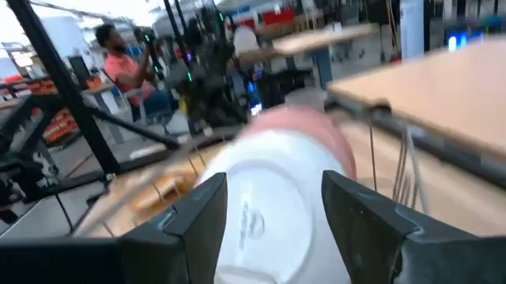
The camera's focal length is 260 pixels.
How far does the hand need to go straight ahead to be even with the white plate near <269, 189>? The white plate near <269, 189>: 15.6 centimeters.
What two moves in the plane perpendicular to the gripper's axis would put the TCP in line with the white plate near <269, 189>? You'd move 0.6 centimeters right and 9.6 centimeters down.
